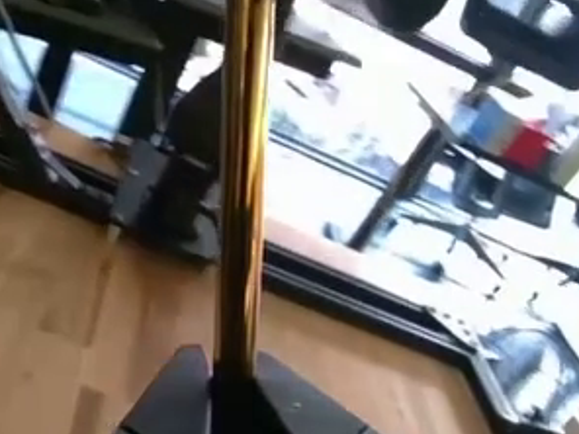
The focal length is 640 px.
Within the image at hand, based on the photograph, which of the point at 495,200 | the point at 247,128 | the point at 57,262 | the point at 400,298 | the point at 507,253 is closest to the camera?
the point at 247,128

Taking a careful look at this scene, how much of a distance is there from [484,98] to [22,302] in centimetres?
222.8

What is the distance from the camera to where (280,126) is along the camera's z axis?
376.6cm

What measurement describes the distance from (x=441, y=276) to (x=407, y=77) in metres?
1.096

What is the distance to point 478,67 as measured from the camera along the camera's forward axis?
3707 millimetres

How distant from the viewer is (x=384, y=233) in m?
3.500

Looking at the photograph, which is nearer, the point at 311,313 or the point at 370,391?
the point at 370,391

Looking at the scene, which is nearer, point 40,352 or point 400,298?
point 40,352

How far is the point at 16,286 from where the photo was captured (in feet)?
1.533

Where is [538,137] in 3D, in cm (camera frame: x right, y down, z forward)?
(81.8, -25.9, 234.4)

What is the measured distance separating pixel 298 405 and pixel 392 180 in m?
2.706

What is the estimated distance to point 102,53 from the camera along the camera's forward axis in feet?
3.177

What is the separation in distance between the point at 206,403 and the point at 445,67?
378.0 centimetres

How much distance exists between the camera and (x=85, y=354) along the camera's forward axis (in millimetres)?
444

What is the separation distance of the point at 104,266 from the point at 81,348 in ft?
0.374

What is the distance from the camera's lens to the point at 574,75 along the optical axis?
0.500 ft

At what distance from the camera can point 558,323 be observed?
11.788ft

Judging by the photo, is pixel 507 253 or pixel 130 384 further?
pixel 507 253

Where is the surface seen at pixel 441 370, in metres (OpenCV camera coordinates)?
(0.159, 0.167, 0.712)

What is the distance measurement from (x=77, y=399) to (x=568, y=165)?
2.321m

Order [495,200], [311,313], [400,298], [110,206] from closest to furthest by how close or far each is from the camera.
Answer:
[110,206] → [311,313] → [400,298] → [495,200]

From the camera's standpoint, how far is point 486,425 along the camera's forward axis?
66.3cm

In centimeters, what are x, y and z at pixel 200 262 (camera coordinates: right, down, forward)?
(-9.0, 4.6, 62.5)
